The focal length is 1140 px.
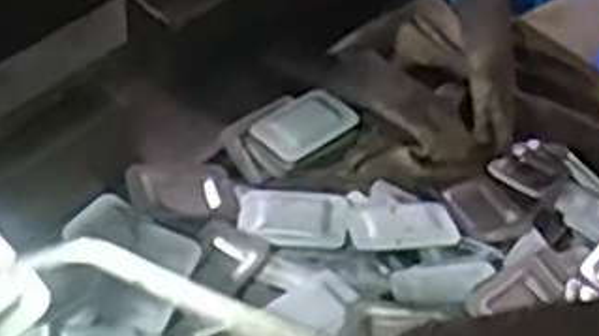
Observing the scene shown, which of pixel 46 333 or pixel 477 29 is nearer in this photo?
pixel 46 333

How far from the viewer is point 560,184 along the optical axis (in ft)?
1.505

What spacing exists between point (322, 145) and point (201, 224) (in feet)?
0.197

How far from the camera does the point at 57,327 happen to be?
38.4 centimetres

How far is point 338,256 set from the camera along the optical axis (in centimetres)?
41.2

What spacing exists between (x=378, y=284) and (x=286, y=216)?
0.048 metres

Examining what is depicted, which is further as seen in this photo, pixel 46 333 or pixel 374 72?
pixel 374 72

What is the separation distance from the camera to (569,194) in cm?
45.8

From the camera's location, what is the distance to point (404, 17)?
476mm

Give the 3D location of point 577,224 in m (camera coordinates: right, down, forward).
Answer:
(0.107, 0.022, 0.439)

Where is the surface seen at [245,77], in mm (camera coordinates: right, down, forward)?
(-24, -39, 496)

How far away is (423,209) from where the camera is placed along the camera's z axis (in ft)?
1.387

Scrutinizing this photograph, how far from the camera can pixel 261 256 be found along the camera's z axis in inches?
16.32

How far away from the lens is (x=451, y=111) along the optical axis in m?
0.429

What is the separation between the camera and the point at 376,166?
43.3cm

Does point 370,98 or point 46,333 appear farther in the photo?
point 370,98

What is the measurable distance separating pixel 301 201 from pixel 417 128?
0.052m

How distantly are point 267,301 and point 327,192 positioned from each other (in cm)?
5.4

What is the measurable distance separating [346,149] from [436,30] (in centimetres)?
6.6

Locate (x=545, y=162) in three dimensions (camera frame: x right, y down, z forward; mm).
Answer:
(102, -2, 470)

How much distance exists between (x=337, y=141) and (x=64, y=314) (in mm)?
129
